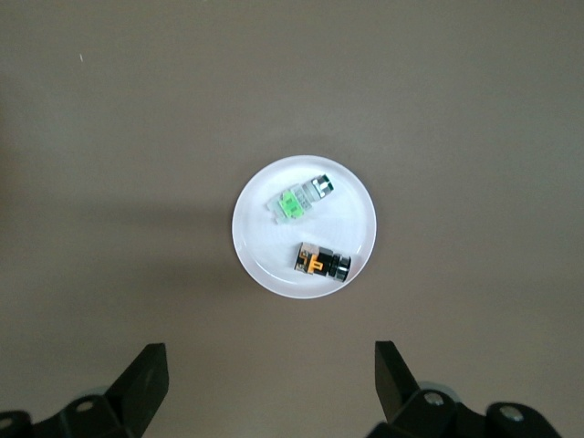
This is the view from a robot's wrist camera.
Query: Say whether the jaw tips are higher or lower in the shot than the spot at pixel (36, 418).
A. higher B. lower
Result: A. higher
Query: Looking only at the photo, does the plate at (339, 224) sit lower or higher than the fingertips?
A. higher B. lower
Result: A. higher
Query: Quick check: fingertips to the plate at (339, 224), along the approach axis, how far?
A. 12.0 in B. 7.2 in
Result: A. 12.0 in
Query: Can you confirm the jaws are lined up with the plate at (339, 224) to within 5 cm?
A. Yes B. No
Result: B. No
